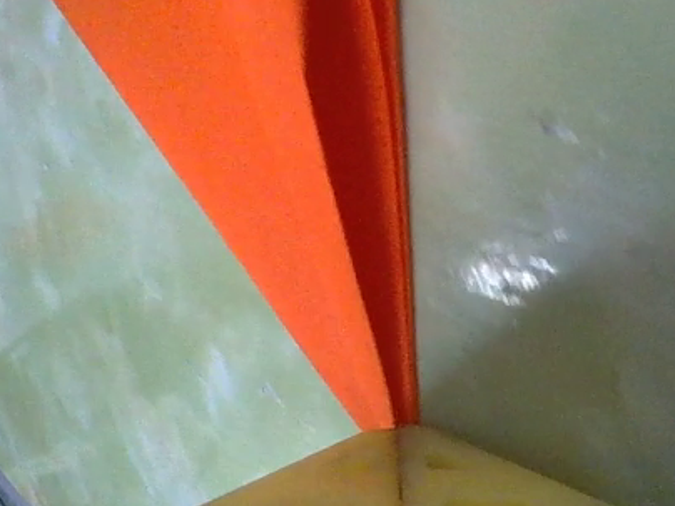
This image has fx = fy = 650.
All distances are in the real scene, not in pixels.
distance the point at [248, 72] and the point at [142, 254]
Answer in a sentence.
The distance from the point at [248, 72] to the point at [142, 254] is 6 centimeters.

distance the point at [642, 368] and the point at [294, 338]
Answer in a sentence.
The distance from the point at [642, 368] to the point at [294, 338] is 5 centimeters.

distance the point at [25, 289] and the point at [588, 19]
Answer in a sentence.
The distance from the point at [25, 289] to the point at [588, 19] is 19 centimeters.

I need to know which is nearer the camera, the point at [294, 338] or the point at [642, 368]. Answer in a sentence.
When the point at [294, 338] and the point at [642, 368] are compared by distance to the camera, the closer is the point at [642, 368].

What depth would a depth sensor at the camera report for the point at [592, 167]? Answer in a sentence.
The picture puts the point at [592, 167] at a depth of 6 centimeters.

If I'm looking through this camera, how far away is the point at [25, 289]? Answer in a sentence.
From the viewpoint of this photo, the point at [25, 289] is 20 centimeters away.

Distance of the point at [142, 254] from the lens? Answer in a sentence.
Seen from the camera, the point at [142, 254] lies at a depth of 14 centimeters.

What is the distance between the camera and the point at [248, 72]? Answer in a sentence.
Seen from the camera, the point at [248, 72] lies at a depth of 9 centimeters.

